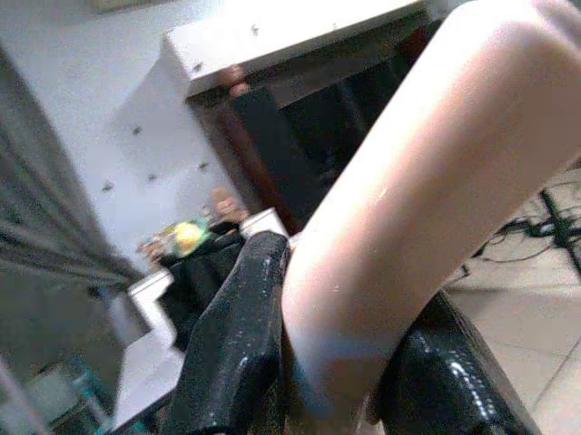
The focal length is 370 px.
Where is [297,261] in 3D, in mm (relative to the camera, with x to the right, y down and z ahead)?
(1, 9, 66)

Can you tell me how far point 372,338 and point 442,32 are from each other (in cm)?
5.2

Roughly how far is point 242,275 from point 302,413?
0.027 m

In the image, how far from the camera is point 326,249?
6.1cm

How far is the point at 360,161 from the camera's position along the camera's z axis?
6.1cm

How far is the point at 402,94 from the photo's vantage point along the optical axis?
61 mm

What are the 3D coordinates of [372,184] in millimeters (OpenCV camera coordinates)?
(13, -4, 58)

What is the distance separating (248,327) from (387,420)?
0.108ft

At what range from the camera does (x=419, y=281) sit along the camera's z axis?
59 mm

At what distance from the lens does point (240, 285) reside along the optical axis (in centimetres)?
6.4

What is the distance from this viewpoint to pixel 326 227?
6.2 cm

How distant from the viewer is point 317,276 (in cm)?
6.2

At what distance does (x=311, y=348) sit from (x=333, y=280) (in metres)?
0.013

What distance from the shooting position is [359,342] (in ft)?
0.200

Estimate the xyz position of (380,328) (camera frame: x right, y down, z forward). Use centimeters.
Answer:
(1.5, 1.9, 6.0)

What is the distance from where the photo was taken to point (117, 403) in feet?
2.846

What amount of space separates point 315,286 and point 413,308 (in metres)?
0.016
